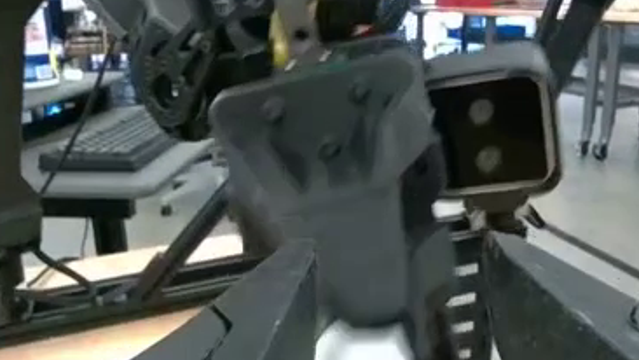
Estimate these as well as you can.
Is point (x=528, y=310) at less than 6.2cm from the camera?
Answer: no
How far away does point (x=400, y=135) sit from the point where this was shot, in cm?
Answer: 15.2cm
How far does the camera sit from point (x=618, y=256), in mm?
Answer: 2562mm
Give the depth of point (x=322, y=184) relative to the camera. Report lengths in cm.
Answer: 14.6cm
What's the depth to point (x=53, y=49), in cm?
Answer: 123.0cm
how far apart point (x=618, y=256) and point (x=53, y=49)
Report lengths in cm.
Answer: 245.3cm
